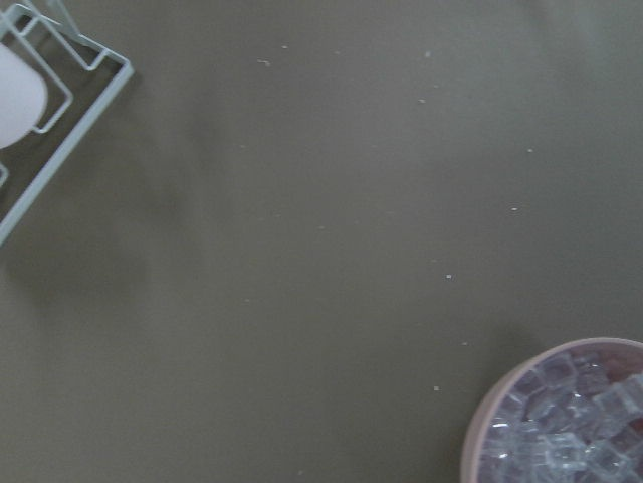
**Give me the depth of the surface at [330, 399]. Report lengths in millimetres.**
387 mm.

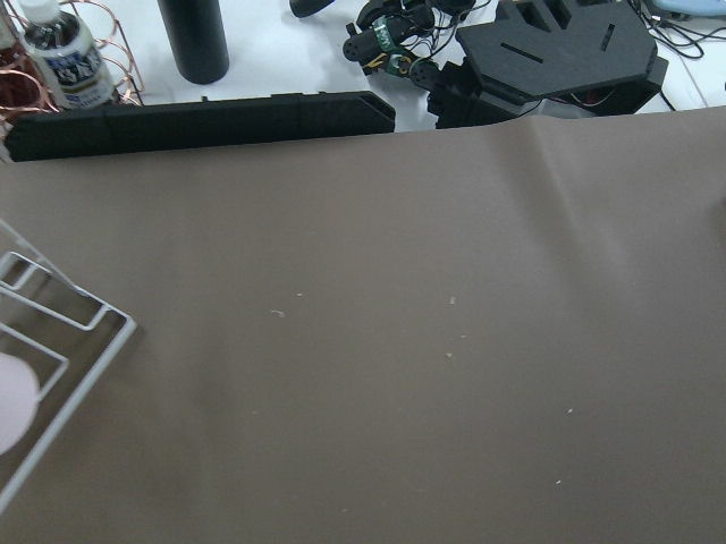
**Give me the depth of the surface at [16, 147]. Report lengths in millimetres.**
510 mm.

